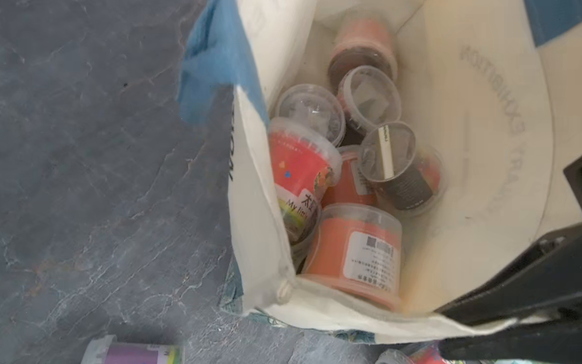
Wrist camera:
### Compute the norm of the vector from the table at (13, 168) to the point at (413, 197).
approximately 35.2 centimetres

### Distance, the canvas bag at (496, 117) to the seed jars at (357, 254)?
approximately 14.7 centimetres

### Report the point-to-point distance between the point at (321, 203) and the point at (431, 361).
approximately 17.0 centimetres

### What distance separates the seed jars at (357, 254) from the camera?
approximately 21.1 centimetres

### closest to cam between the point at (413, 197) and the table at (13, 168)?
the point at (413, 197)

